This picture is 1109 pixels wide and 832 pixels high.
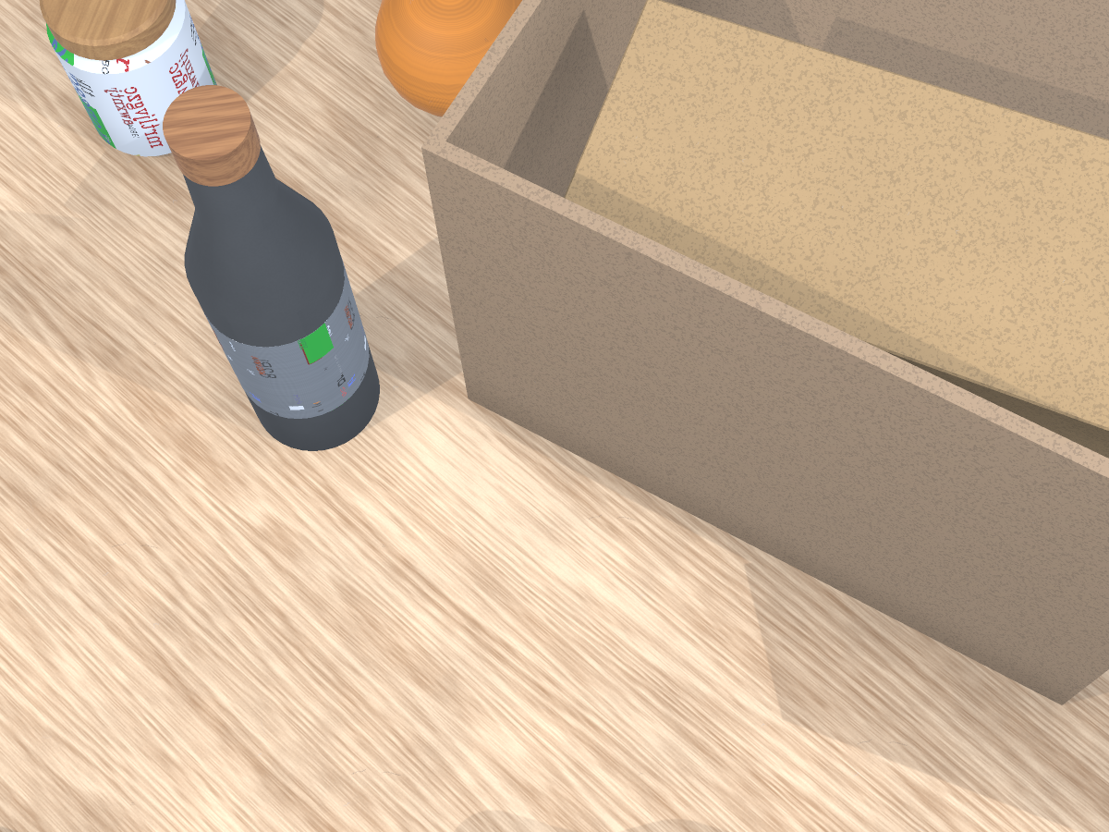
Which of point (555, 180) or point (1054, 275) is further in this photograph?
point (555, 180)

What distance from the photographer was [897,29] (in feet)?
2.187

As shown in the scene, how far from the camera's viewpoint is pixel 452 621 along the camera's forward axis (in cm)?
70.1

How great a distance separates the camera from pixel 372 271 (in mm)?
769

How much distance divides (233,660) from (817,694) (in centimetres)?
25.8

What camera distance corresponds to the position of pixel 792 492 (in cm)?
63.2

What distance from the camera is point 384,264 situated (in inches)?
30.34

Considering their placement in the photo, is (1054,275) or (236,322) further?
(236,322)

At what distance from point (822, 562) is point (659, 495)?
0.270 feet

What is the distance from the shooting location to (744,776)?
0.672 metres

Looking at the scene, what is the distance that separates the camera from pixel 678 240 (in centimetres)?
55.6

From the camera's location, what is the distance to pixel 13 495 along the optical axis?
0.728 m

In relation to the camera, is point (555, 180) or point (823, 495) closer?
point (823, 495)

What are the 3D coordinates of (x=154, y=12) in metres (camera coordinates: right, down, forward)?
(-0.182, -0.184, 0.714)

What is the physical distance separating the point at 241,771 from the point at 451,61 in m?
0.339

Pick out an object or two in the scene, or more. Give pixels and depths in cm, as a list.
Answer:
- bottle (270, 278): 59.2 cm

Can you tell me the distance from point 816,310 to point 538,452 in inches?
8.63

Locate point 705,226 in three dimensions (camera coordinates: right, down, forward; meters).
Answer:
(0.054, -0.067, 0.555)
